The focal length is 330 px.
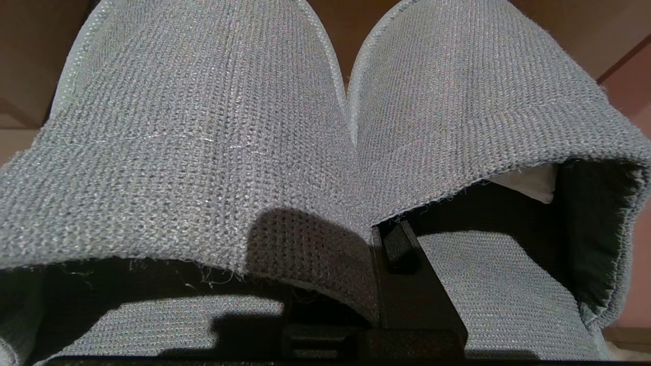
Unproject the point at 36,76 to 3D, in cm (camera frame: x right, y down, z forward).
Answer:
(-64.0, -23.6, 71.6)

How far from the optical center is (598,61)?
617 mm

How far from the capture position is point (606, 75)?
2.006 ft

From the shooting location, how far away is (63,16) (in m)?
0.788

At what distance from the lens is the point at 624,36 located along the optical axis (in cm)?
56.7

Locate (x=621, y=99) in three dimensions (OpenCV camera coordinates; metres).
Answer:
(0.535, -0.153, 0.588)

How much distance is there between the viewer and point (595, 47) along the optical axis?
624 millimetres

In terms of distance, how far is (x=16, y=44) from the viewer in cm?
67.1

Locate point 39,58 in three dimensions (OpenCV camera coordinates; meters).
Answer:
(-0.642, -0.278, 0.724)

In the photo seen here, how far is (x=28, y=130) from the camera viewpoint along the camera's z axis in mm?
728

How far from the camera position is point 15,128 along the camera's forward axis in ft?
2.358

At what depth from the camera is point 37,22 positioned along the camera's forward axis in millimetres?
717
